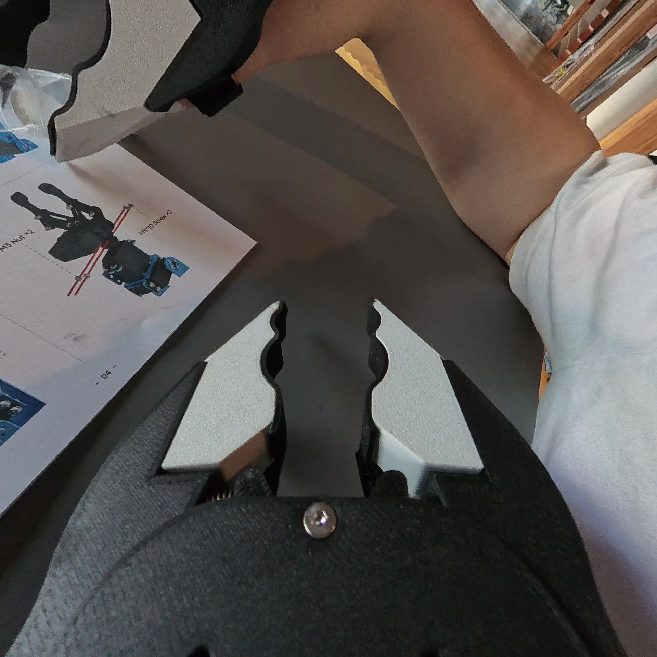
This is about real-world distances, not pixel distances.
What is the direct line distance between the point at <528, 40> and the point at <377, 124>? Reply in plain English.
The estimated distance from the point at <377, 124> to the point at <528, 40> is 291.7 in.
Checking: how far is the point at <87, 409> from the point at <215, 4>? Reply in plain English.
Between the point at <87, 409> and the point at <215, 4>, the distance is 6.3 in.
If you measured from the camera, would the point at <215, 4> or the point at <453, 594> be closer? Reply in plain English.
Of the point at <215, 4> and the point at <453, 594>, the shallower in depth is the point at <453, 594>.
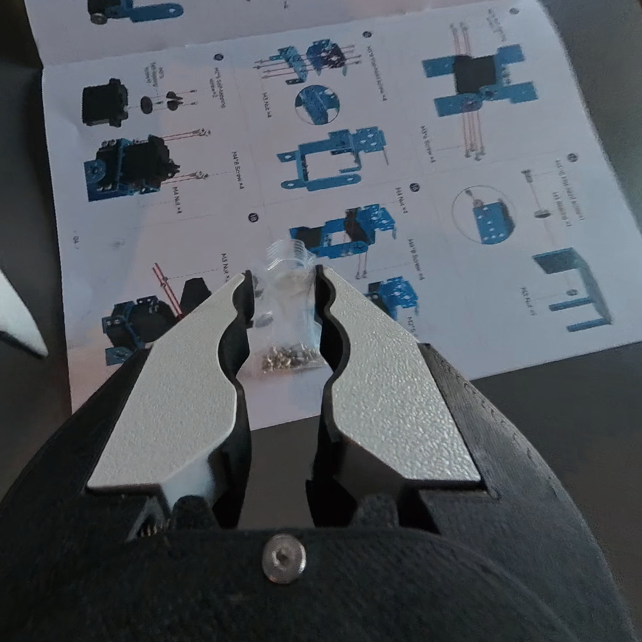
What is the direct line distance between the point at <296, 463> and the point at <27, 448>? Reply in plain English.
The estimated distance from the point at <27, 448> to the point at <296, 463> is 4.6 in.
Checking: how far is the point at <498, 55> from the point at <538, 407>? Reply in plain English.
Between the point at <498, 55> and the point at <538, 407>, the distance is 7.6 in.
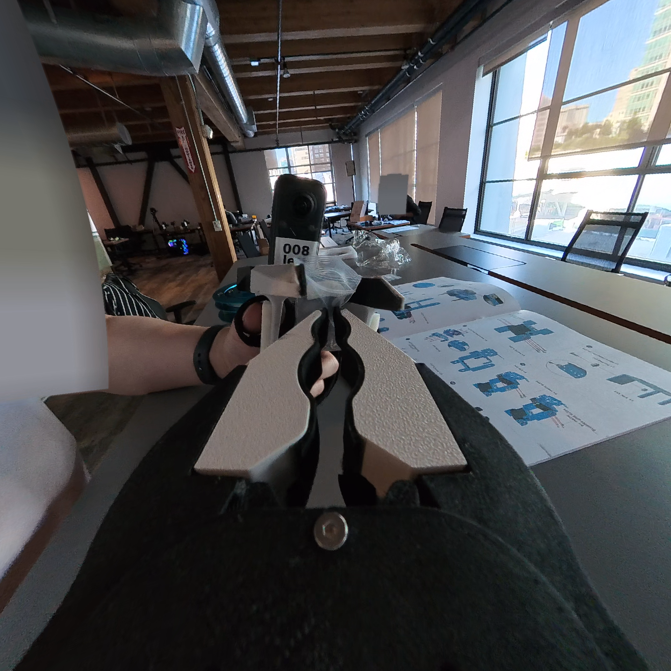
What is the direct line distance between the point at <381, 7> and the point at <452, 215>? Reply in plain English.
The estimated distance from the point at <452, 215> to the point at <381, 7> is 112.4 in.
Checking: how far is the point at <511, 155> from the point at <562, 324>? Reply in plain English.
Between the point at <511, 155> and the point at <562, 324>, the distance is 208.5 in.
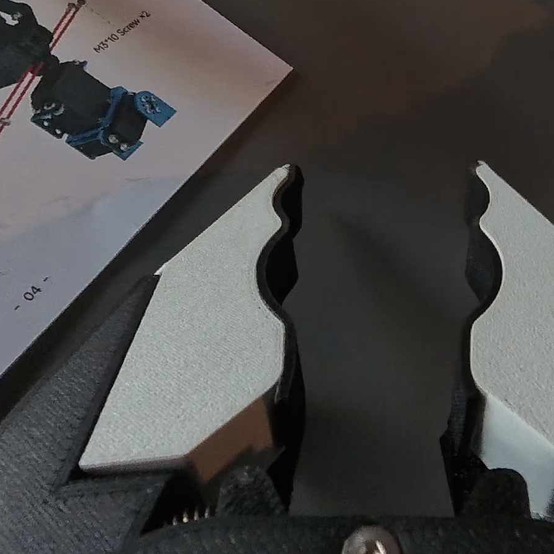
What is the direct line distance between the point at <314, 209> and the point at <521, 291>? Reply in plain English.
The estimated distance from the point at <521, 291> to the point at <314, 209> is 3.5 in.
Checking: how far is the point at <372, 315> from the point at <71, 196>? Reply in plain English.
Between the point at <372, 315> and the point at <71, 196>, the distance is 3.6 in.
